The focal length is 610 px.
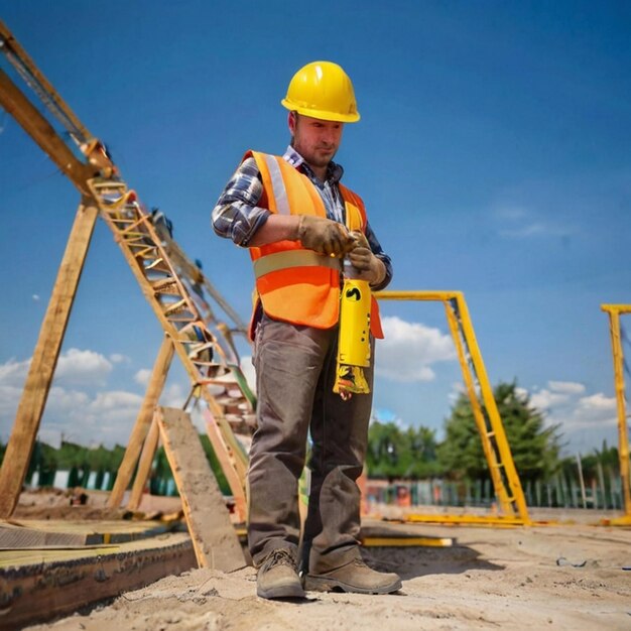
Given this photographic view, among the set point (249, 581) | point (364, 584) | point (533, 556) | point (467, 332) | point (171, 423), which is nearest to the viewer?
point (364, 584)

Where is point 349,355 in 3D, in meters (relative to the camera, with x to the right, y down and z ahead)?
(0.13, 0.15, 2.32)

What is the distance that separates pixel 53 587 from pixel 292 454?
0.90 metres

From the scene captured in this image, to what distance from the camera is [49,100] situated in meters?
6.17

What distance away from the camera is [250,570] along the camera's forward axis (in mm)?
3178

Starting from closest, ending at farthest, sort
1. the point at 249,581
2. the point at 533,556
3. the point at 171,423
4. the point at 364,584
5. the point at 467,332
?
the point at 364,584
the point at 249,581
the point at 171,423
the point at 533,556
the point at 467,332

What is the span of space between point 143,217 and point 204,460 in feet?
11.4

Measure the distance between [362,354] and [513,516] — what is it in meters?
7.98

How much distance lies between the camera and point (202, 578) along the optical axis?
9.14ft

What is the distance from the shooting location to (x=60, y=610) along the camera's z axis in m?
1.76

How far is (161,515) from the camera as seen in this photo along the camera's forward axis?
20.6ft

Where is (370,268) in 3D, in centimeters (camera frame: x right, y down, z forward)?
(23, -19, 251)

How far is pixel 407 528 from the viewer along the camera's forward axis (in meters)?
7.70

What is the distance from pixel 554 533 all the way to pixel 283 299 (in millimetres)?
5497

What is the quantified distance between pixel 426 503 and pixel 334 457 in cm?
2526

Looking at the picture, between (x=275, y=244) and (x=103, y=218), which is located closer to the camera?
(x=275, y=244)

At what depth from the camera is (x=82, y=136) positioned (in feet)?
21.6

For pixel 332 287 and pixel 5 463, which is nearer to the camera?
pixel 332 287

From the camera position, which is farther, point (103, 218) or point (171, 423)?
point (103, 218)

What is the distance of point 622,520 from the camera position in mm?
8914

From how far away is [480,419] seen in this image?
10000 millimetres

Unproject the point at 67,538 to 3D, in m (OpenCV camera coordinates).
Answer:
(-1.32, 1.19, 3.23)

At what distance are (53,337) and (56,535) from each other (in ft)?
8.87
